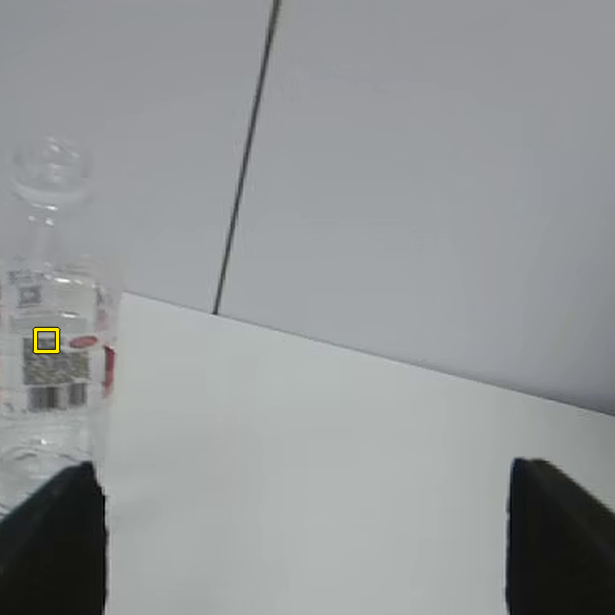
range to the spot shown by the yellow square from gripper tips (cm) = 24.9
